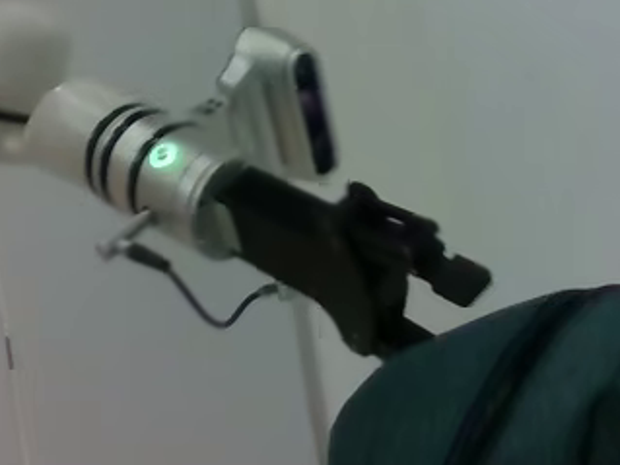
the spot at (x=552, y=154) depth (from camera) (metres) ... 0.96
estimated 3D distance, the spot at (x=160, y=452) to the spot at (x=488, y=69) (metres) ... 0.75
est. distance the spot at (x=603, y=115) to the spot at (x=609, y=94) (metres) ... 0.02
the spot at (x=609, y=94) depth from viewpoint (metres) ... 0.88
